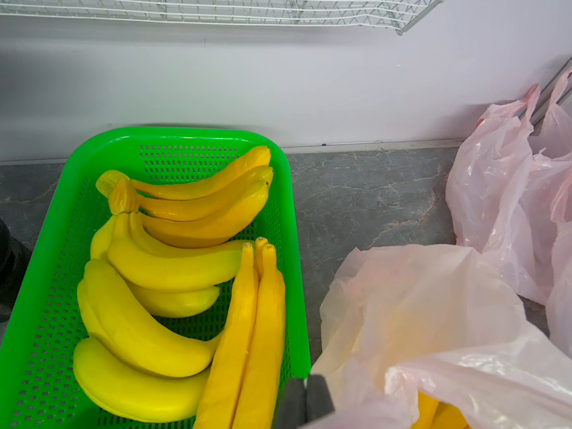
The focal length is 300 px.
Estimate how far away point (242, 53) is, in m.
0.415
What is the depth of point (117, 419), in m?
0.316
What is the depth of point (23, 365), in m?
0.258
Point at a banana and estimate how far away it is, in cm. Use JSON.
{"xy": [165, 353], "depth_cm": 27.5}
